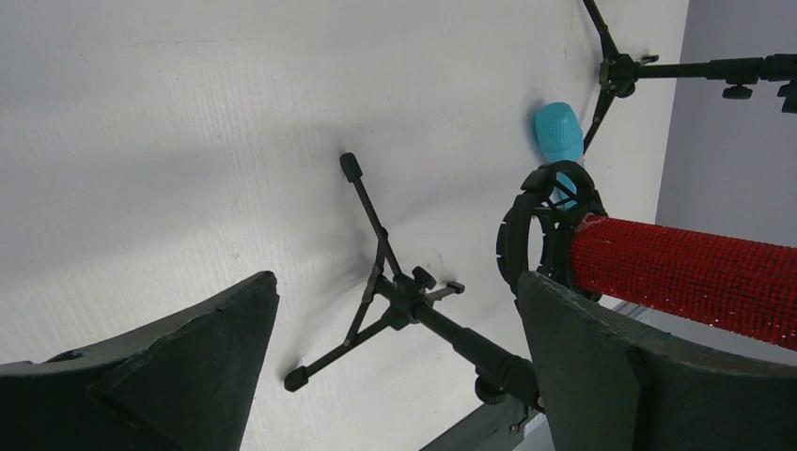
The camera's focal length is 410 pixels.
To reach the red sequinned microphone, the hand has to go right.
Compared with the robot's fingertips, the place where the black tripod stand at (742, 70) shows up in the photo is higher.
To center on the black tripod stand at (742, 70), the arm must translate right.
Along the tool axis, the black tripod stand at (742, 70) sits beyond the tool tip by 27.4 cm.
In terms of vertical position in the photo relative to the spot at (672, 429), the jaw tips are further up.
